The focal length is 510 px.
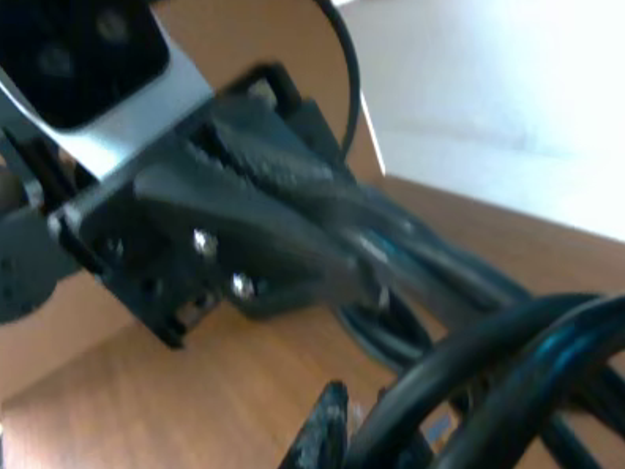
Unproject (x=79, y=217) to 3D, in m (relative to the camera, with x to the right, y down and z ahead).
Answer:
(-0.069, -0.005, 0.161)

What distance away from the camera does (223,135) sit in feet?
0.54

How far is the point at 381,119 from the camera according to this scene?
3.371 feet

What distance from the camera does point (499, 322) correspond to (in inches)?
3.01

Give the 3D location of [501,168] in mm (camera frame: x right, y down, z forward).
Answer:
(306, -108, 803)

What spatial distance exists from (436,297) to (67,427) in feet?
2.58

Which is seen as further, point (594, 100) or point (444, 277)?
point (594, 100)

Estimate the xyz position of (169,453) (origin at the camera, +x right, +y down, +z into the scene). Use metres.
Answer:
(-0.170, 0.264, 0.638)

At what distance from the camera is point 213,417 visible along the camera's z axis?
2.179 feet

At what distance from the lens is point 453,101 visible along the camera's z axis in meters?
0.82

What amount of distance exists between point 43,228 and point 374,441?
0.21m

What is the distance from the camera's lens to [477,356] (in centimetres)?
7.5

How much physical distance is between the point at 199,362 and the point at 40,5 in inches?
27.08

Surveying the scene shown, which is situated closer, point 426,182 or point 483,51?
point 483,51

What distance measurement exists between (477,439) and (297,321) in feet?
2.38

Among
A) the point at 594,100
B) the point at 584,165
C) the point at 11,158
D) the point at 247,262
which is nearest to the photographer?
the point at 247,262

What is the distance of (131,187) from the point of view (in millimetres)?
162

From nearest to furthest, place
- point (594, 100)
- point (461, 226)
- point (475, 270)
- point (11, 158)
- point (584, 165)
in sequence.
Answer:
point (475, 270) < point (11, 158) < point (594, 100) < point (584, 165) < point (461, 226)

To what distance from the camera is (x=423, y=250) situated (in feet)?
0.36

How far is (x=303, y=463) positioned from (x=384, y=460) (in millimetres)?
11

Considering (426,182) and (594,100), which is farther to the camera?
(426,182)

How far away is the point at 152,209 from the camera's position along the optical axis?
0.525 ft

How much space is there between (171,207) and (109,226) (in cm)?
2.4
